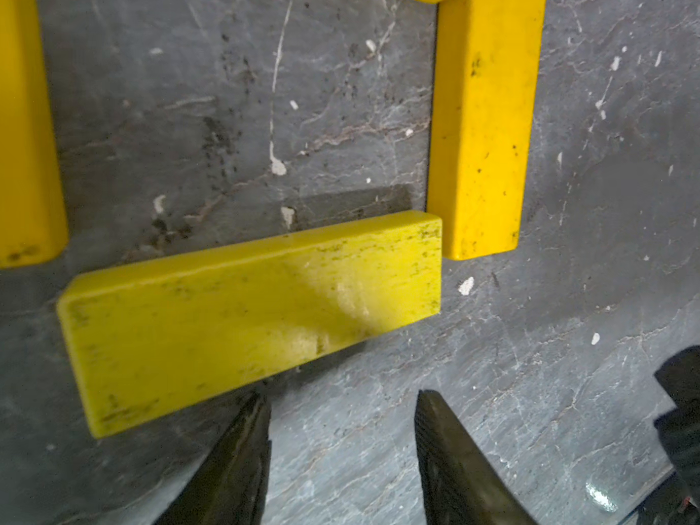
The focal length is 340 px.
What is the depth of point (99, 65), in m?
0.067
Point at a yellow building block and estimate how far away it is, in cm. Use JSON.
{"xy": [488, 23], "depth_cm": 9.1}
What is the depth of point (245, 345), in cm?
7.6
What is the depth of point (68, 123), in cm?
6.6
